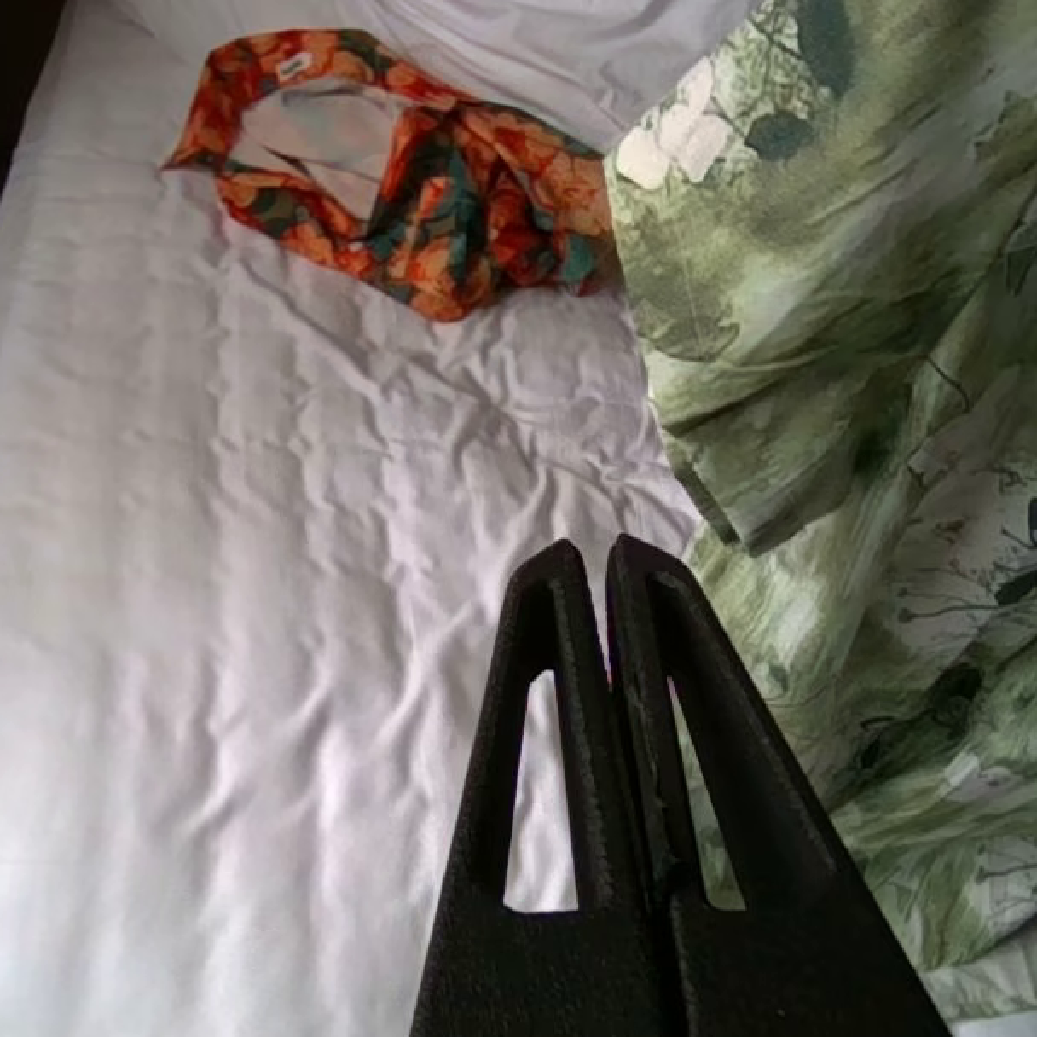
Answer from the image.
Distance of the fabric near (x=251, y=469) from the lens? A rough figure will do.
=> The fabric near (x=251, y=469) sits about 0.88 m away.
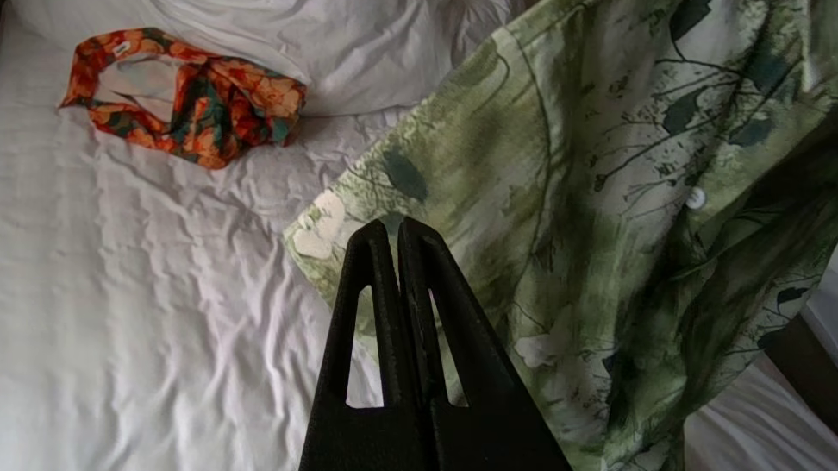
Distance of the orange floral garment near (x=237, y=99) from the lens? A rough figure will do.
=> The orange floral garment near (x=237, y=99) sits about 1.00 m away.
